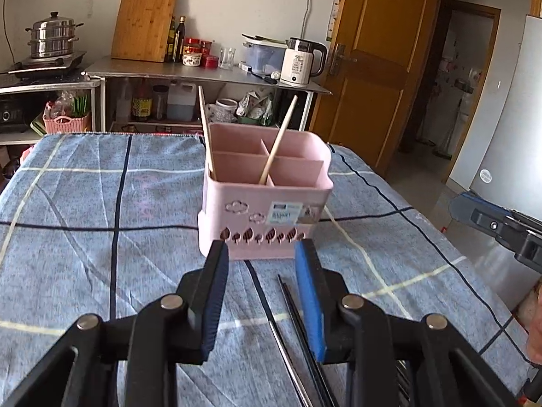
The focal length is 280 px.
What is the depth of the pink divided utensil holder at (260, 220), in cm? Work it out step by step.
Actual span ~ 14.0 cm
Edge pixels: (203, 187), (325, 202)
Span in pixels = sqrt((325 - 203)**2 + (202 - 187)**2) = 123 px
Depth = focal length * actual span / span in pixels = 280 * 14.0 / 123 = 31.9 cm
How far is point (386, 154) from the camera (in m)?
1.942
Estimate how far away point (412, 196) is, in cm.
219.3
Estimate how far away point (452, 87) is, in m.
3.070
